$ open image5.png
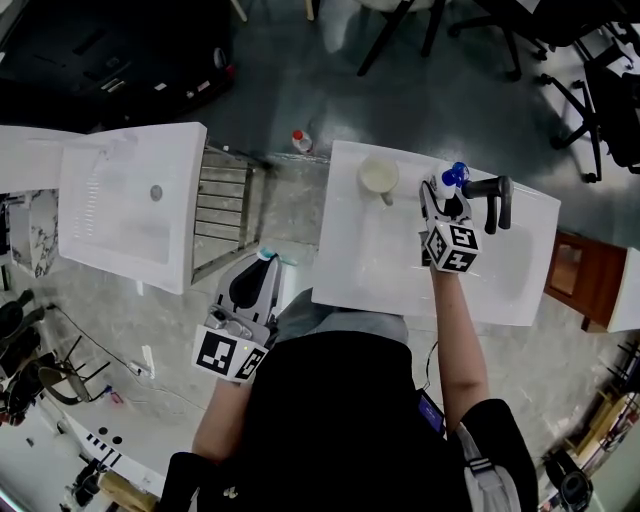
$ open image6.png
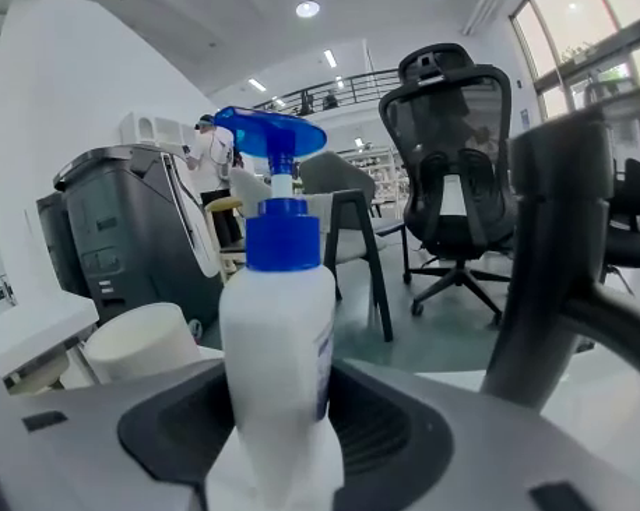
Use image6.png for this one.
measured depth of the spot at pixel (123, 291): 690 mm
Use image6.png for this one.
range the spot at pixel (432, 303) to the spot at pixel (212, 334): 1180 mm
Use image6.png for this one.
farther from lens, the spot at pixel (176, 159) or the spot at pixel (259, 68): the spot at pixel (259, 68)
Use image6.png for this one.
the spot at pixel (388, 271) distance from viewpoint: 1564 mm
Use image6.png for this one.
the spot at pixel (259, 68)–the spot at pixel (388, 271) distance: 6229 mm
